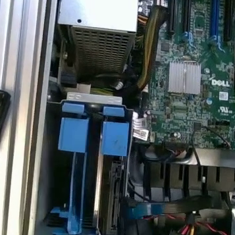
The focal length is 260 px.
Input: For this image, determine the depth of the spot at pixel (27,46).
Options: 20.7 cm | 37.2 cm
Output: 37.2 cm
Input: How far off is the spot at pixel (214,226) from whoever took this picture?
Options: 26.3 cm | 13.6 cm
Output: 26.3 cm
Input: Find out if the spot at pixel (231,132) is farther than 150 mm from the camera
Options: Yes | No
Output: Yes
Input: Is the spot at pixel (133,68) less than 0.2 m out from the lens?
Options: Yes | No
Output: No
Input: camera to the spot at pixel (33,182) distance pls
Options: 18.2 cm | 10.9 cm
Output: 18.2 cm
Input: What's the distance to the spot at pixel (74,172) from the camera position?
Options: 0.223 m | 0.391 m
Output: 0.223 m
